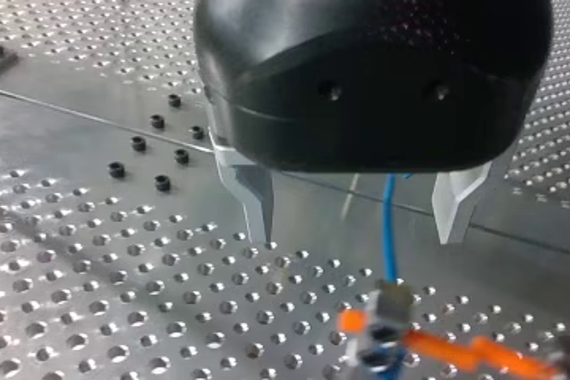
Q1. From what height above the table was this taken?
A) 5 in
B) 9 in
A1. B

